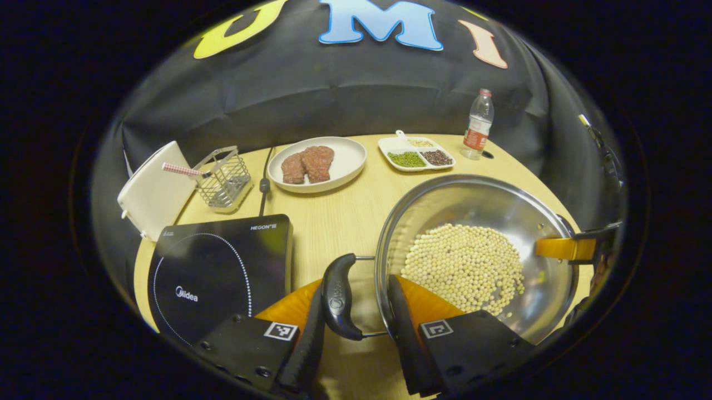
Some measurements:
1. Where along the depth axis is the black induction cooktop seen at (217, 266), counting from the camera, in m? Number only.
0.142
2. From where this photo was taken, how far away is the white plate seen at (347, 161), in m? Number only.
0.361
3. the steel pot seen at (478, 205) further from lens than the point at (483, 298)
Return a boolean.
True
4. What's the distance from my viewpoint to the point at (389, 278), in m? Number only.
0.136
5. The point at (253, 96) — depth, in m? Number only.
0.342
